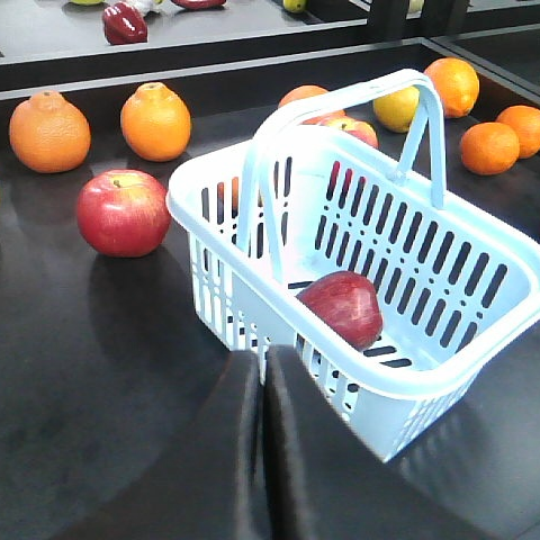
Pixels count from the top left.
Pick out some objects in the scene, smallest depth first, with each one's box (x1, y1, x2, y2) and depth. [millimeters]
red apple: [297, 271, 384, 351], 466 mm
red apple: [76, 169, 171, 258], 542 mm
orange fruit: [9, 90, 91, 173], 659 mm
red apple: [318, 116, 378, 148], 681 mm
orange fruit: [120, 82, 191, 162], 695 mm
orange fruit: [460, 122, 520, 176], 741 mm
orange fruit: [278, 84, 345, 125], 762 mm
orange fruit: [424, 57, 479, 118], 859 mm

